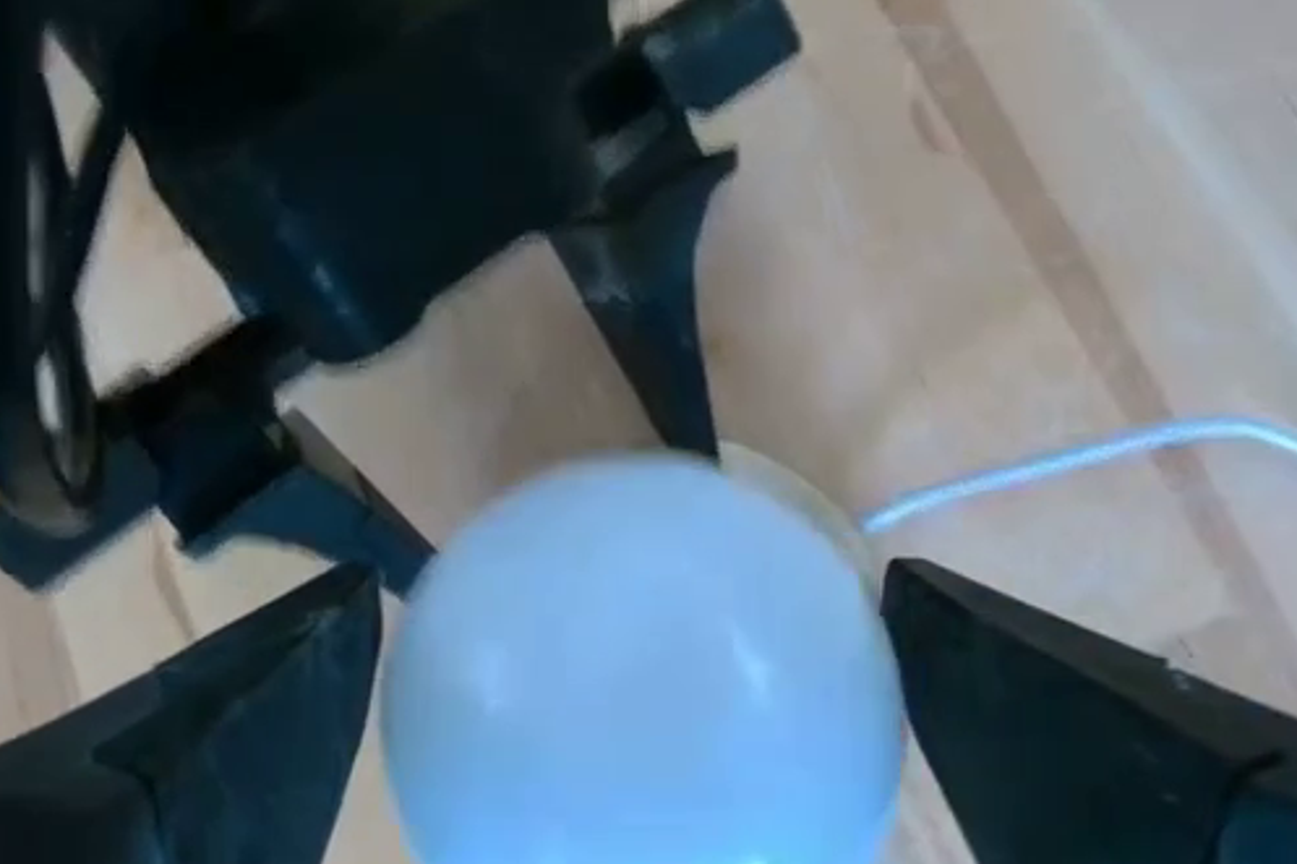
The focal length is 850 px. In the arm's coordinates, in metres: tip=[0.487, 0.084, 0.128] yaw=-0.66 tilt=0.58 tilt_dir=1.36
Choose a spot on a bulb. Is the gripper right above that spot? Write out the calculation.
Bulb: pixel (645, 703)
Where the gripper would land: (652, 607)
Offset right in the image ~ 0.001 m
Offset up in the image ~ -0.011 m
Image right, in the arm's axes = (cos(yaw), sin(yaw)) = (cos(-0.66), sin(-0.66)) = (0.790, -0.613)
Image up, in the arm's axes = (-sin(yaw), cos(yaw)) = (0.613, 0.790)
Move = offset right * image right + offset up * image up = 0.001 * (0.790, -0.613) + (-0.011) * (0.613, 0.790) = (-0.006, -0.009) m
Goal = tip + move = (0.487, 0.084) + (-0.006, -0.009) = (0.481, 0.075) m
Length of the move = sqrt((-0.006)**2 + (-0.009)**2) = 0.011 m
Lined up (within 0.02 m)? 0.011 < 0.02, so yes
